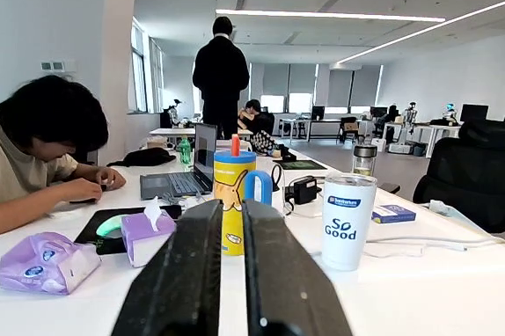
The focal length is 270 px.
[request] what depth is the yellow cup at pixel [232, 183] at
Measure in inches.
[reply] 19.8 in.
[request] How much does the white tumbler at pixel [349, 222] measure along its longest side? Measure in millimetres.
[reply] 181 mm.
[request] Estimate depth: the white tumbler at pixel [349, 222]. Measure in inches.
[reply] 18.3 in.
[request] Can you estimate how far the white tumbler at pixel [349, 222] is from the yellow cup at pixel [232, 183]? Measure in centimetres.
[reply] 21.8 cm.
